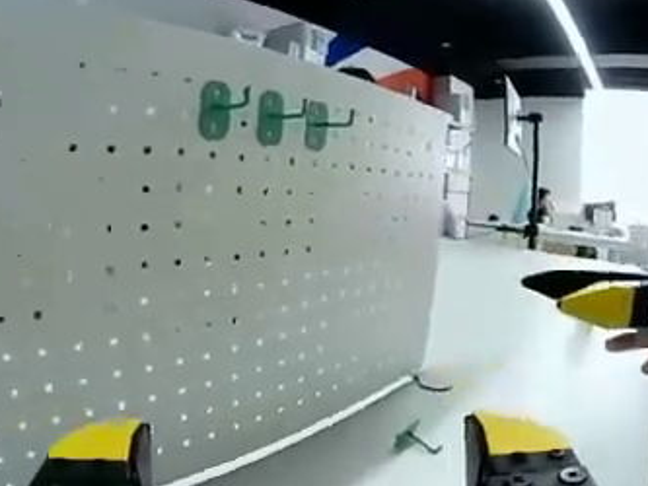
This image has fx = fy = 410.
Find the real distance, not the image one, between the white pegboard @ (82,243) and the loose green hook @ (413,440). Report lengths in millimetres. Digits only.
374

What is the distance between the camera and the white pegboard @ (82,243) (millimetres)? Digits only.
228

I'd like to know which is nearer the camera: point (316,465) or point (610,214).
point (316,465)

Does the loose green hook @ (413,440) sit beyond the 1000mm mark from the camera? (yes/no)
no

